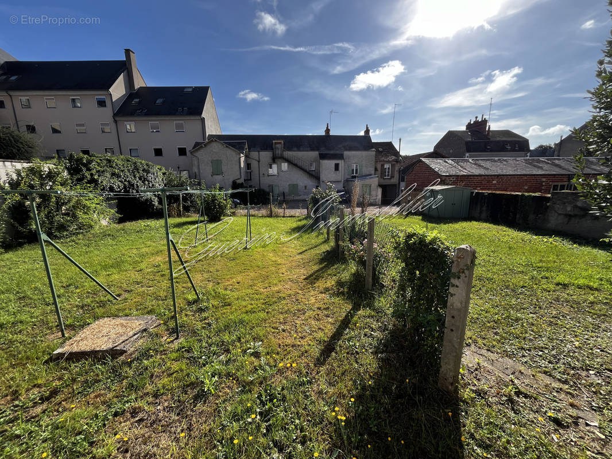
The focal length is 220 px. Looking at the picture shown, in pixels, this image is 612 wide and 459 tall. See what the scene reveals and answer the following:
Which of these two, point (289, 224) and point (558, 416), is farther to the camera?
point (289, 224)

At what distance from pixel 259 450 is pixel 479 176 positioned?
1770cm

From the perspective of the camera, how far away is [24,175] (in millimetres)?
7793

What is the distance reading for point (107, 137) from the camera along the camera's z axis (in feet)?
78.2

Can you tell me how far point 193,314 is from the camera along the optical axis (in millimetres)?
3855

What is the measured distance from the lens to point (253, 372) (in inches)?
105

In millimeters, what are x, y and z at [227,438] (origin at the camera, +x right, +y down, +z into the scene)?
(-695, 1843, 1966)

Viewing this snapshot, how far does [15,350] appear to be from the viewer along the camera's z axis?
299 centimetres

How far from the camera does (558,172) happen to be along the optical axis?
14.7 metres

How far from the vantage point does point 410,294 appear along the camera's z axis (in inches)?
116

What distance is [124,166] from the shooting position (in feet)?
40.9

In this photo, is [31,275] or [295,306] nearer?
[295,306]

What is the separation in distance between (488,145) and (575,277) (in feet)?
128

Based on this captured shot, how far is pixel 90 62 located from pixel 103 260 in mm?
33569

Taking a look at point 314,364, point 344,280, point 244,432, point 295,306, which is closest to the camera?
point 244,432

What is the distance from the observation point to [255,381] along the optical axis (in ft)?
8.34

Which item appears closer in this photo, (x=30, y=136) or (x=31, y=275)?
(x=31, y=275)

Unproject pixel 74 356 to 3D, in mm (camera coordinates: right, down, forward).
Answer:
(-2948, 1618, 2840)

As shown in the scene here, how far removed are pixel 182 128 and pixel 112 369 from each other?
90.7ft

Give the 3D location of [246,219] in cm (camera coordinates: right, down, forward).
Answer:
(-336, -56, 1251)

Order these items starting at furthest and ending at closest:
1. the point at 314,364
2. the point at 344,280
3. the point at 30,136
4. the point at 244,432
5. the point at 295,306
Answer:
the point at 30,136 → the point at 344,280 → the point at 295,306 → the point at 314,364 → the point at 244,432

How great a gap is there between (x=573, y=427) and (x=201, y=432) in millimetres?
3363

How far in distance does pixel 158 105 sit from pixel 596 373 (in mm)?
33494
